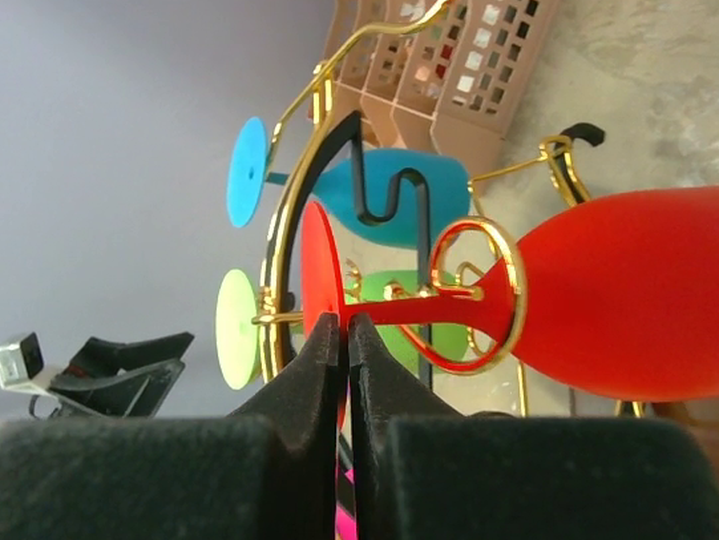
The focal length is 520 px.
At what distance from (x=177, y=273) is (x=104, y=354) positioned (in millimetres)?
277

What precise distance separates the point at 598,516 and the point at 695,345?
16.1cm

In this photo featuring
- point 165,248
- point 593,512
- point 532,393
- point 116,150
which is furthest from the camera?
point 165,248

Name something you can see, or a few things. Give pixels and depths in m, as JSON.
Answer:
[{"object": "rack", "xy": [277, 270], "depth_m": 0.235}]

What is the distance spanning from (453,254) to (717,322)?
16.29 inches

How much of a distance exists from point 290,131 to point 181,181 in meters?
0.19

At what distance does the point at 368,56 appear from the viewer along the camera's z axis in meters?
0.69

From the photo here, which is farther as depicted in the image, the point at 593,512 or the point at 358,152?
the point at 358,152

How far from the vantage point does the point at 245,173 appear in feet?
1.19

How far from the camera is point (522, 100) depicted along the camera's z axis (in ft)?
1.68

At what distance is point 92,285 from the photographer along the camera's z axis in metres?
0.79

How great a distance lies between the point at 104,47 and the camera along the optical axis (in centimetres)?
67.2

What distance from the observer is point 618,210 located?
17.4 cm

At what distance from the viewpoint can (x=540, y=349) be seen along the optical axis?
174 millimetres

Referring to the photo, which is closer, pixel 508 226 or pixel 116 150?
pixel 508 226

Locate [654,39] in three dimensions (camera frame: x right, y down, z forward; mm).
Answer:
(227, -177, 399)

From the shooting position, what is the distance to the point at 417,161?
0.39 meters

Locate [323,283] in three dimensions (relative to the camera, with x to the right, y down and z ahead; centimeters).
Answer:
(-1.1, 0.4, 16.1)
